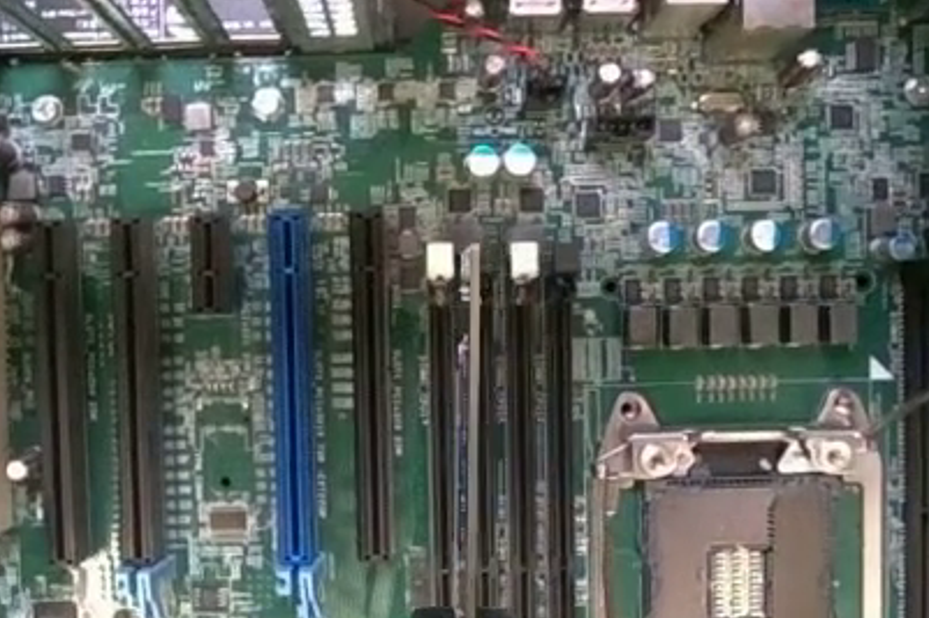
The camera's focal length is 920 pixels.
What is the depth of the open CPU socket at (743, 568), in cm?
24.3
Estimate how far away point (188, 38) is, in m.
0.228
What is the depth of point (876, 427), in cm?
22.9
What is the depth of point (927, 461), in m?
0.234
